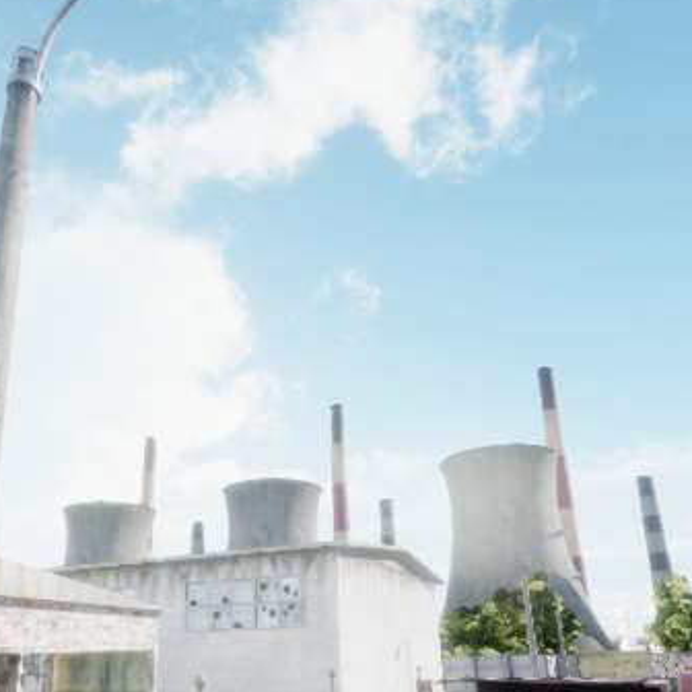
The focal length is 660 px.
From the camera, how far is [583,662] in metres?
55.9

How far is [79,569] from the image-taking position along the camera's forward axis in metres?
28.8

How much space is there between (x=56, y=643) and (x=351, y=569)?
15250 millimetres

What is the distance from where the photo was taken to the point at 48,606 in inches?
500

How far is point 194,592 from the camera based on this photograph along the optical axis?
41812mm

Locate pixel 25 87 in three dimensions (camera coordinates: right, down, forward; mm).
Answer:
(-2836, -2187, 6018)

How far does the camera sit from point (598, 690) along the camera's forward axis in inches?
610

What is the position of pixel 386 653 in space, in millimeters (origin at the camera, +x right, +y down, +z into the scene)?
(1769, 14101, 28134)

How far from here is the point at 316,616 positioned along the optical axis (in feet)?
79.4

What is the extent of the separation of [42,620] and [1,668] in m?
6.40

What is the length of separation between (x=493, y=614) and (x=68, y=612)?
50.7m

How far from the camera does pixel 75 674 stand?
12.1 metres

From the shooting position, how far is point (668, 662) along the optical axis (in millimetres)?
34366

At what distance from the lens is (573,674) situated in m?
55.7

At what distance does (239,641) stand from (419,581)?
44.8 ft

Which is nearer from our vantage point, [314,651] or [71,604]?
[71,604]

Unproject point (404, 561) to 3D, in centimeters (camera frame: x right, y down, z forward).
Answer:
(301, 1163, 3371)

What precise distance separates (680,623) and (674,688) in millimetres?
51398

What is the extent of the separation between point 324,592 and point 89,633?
12.4m
